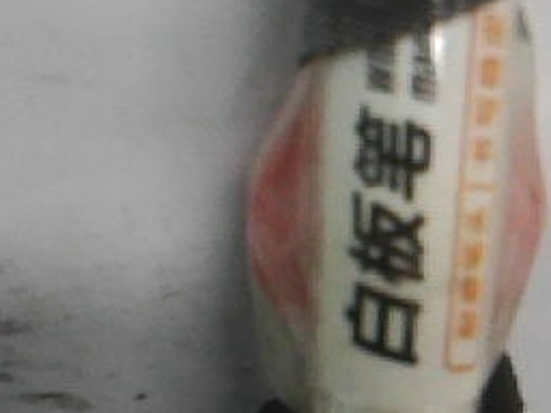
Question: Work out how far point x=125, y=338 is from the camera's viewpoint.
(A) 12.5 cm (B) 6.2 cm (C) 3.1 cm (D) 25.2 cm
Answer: A

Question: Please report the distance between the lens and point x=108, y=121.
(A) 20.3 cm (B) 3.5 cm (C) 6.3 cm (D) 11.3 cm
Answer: D

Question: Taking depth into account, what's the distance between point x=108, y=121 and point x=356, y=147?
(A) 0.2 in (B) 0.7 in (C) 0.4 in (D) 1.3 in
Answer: D

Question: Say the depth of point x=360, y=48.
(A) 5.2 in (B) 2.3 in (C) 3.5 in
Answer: C

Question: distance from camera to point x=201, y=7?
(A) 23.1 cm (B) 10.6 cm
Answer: B

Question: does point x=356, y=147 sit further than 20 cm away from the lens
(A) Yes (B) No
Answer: B

